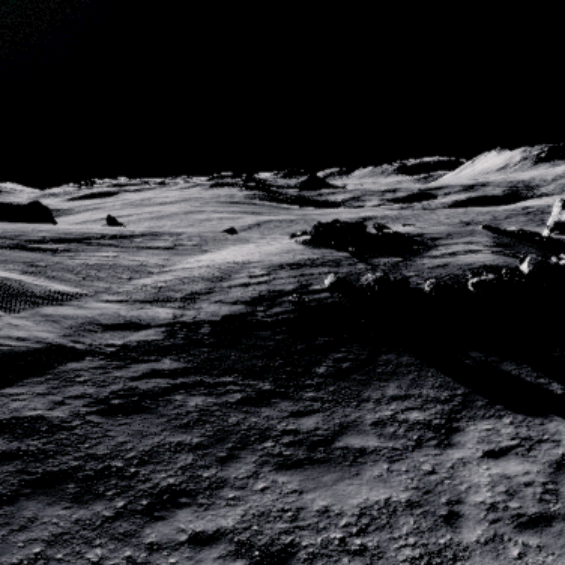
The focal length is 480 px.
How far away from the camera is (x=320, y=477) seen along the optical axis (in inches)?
331

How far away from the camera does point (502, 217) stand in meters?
79.7

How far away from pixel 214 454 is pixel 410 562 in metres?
4.12

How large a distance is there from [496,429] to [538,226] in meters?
69.3

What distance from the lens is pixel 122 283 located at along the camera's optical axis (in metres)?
20.3

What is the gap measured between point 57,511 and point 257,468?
335cm

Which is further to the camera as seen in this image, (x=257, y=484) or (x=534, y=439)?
(x=534, y=439)

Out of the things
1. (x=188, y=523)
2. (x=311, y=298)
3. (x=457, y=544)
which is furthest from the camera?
(x=311, y=298)

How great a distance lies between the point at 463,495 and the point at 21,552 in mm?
6946

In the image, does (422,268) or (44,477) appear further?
(422,268)

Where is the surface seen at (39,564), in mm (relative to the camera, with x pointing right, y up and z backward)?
(-3315, -3877, -6323)

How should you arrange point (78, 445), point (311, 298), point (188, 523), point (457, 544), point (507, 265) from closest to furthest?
point (457, 544), point (188, 523), point (78, 445), point (311, 298), point (507, 265)

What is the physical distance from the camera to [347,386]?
11.9m

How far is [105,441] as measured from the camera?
30.1 ft

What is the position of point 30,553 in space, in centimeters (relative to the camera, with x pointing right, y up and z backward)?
(-352, -382, -648)

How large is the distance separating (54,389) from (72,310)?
5.87 metres

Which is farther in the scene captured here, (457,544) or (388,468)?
(388,468)

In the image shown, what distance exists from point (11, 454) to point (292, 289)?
11.5 m

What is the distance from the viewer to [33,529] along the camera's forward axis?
6916 mm

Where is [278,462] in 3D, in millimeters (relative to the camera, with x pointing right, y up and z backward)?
(-61, -3457, -8865)

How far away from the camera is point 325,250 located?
2360 centimetres

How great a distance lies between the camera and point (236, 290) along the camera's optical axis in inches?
740

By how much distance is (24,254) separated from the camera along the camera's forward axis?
77.7 ft
